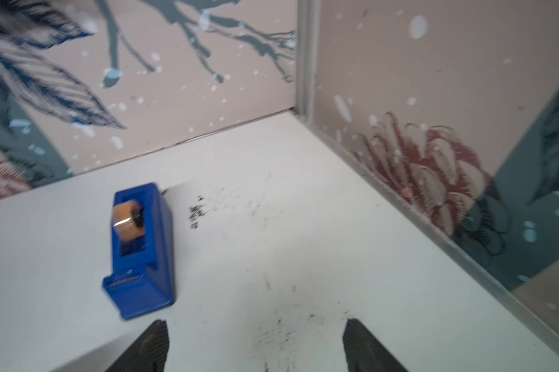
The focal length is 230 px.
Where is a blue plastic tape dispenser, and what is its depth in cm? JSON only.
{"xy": [139, 285], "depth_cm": 23.8}
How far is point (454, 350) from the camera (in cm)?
22.3
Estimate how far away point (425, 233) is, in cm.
31.3
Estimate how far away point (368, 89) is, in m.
0.40
